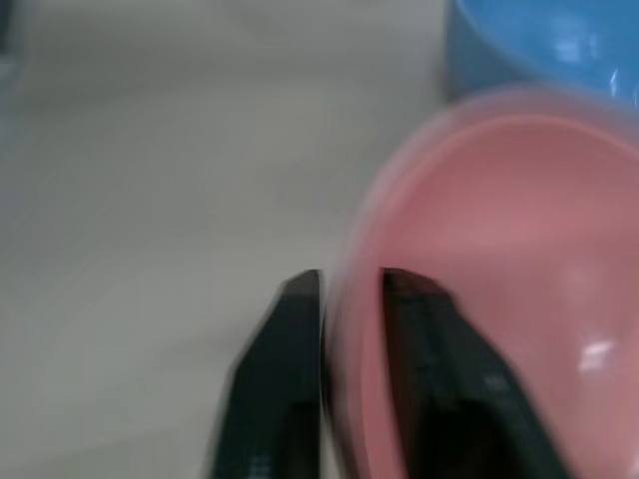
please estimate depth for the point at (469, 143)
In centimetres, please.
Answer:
9.9 cm
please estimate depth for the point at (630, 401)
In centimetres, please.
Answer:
13.2 cm
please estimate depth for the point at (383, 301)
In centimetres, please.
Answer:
8.8 cm
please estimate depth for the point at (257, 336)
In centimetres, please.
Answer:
6.8 cm
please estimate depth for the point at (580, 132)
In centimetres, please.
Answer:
11.2 cm
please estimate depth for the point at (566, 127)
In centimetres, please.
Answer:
11.0 cm
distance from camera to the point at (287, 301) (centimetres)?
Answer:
7.6 cm
